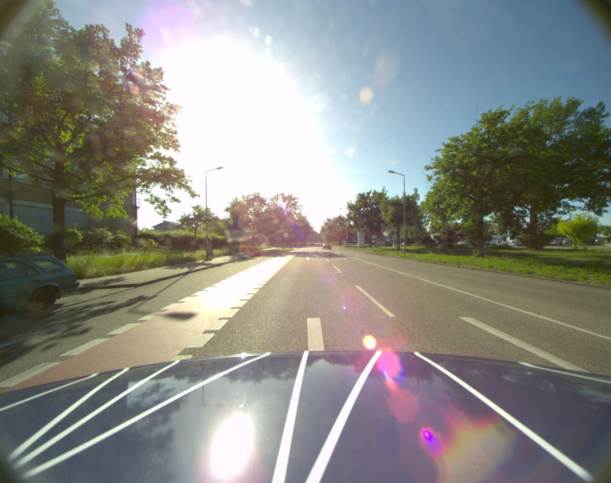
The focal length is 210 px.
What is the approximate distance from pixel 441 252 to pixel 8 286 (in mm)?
29239

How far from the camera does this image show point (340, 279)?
913cm

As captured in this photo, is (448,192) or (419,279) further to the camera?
(448,192)

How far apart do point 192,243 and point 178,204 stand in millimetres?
13439

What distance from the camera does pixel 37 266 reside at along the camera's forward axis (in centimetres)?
551

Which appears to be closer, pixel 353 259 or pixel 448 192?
pixel 448 192

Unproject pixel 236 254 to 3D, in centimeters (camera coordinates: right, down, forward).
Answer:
(-917, 134, 2795)

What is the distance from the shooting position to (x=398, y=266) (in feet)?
47.8

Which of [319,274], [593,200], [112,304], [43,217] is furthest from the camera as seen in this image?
[43,217]

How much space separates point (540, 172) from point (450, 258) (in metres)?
7.43

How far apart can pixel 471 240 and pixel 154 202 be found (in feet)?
113

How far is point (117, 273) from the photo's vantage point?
1099 centimetres

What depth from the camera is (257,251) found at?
33.4 metres

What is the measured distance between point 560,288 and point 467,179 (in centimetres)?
746

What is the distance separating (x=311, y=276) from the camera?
10193 millimetres

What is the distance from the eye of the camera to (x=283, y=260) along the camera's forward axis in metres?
19.4

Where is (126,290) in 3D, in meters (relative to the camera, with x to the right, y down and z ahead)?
(-6.85, 1.77, 8.15)

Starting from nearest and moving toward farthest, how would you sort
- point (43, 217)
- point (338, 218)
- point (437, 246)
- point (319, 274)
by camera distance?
point (319, 274) < point (43, 217) < point (437, 246) < point (338, 218)

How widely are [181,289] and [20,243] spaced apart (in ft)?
31.4

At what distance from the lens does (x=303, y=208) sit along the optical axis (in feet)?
130

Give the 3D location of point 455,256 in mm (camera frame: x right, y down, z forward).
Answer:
(12683, 1081, 18292)

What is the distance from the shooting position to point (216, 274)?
1190 centimetres

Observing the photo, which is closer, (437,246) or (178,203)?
(178,203)
